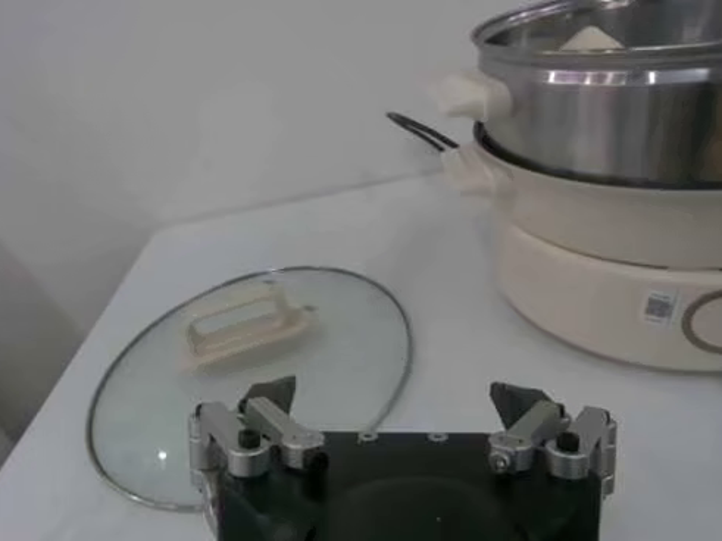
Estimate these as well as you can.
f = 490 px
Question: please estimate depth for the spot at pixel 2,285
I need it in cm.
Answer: Approximately 74.2 cm.

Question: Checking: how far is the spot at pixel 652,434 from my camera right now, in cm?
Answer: Estimated at 30.0 cm.

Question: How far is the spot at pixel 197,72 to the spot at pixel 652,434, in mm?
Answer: Roughly 607 mm.

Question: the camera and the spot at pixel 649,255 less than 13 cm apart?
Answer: no

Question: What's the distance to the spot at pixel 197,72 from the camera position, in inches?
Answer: The spot at pixel 197,72 sits about 23.9 in away.

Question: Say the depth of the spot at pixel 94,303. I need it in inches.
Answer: Looks like 30.4 in.

